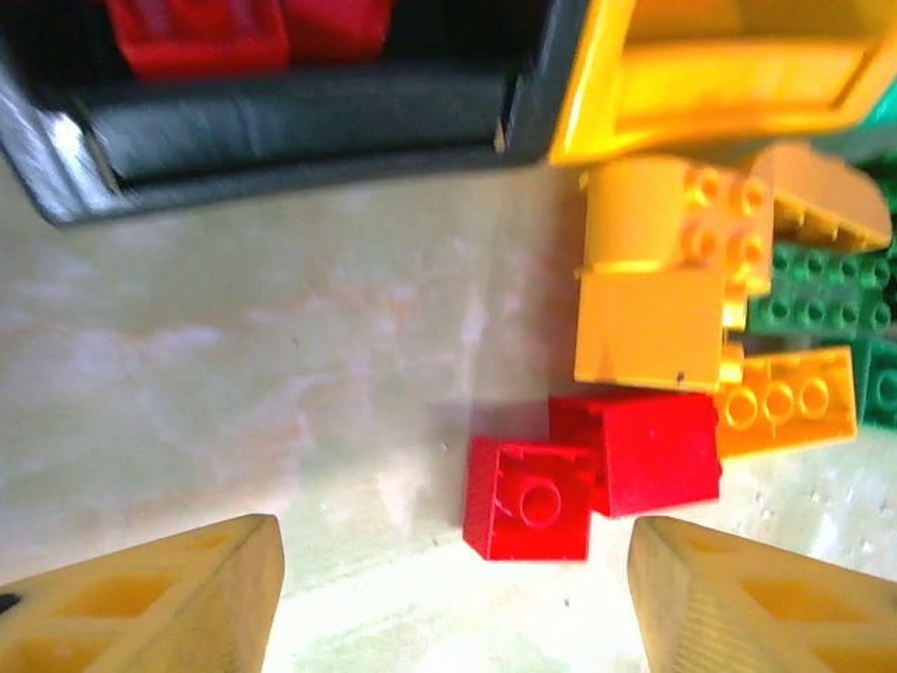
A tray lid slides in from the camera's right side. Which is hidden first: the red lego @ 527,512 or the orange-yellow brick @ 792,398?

The orange-yellow brick.

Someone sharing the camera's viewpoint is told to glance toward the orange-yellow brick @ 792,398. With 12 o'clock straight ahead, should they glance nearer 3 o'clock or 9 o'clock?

3 o'clock.

